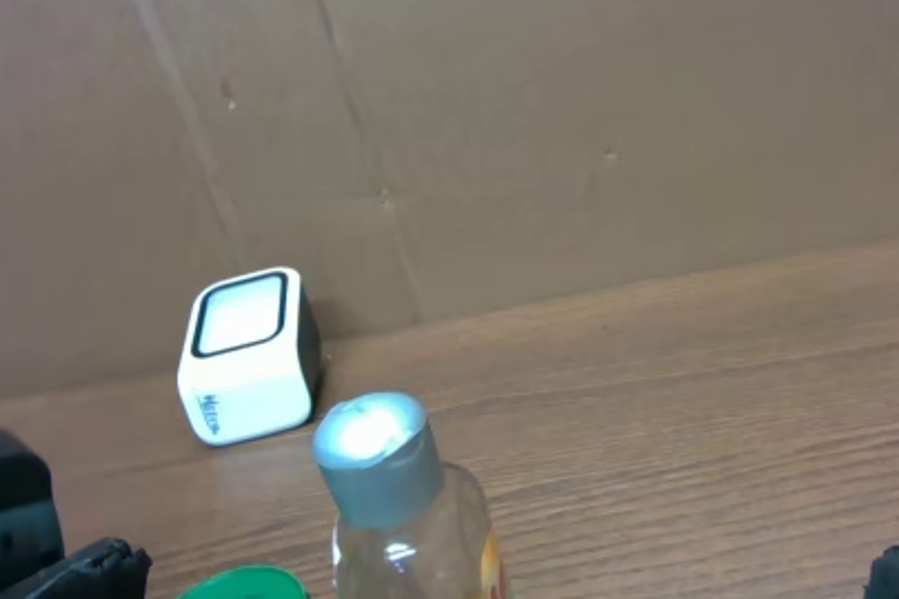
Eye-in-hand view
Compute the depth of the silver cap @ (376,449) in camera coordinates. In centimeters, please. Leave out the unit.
18.3
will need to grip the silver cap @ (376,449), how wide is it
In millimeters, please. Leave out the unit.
29
